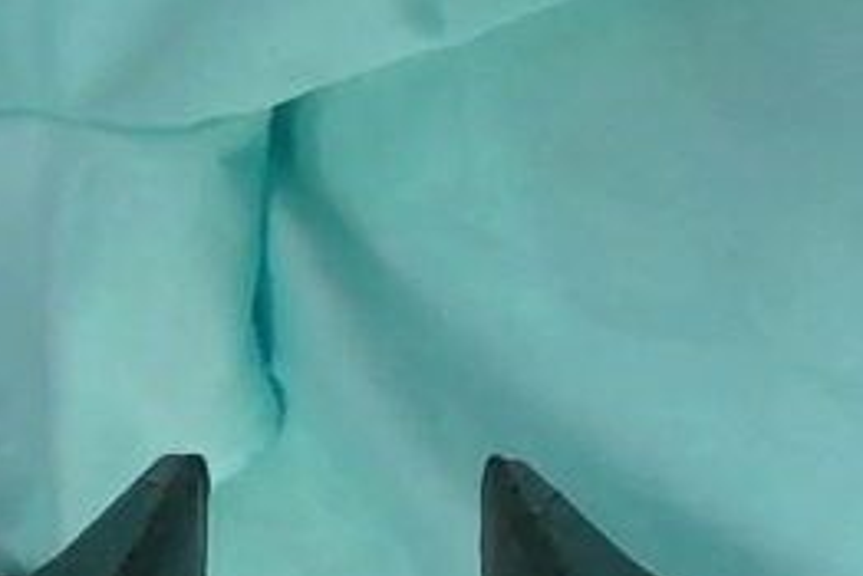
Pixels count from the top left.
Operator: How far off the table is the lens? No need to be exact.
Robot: around 19cm
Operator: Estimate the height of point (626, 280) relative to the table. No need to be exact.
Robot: around 0cm
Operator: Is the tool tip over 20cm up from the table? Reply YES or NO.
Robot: NO
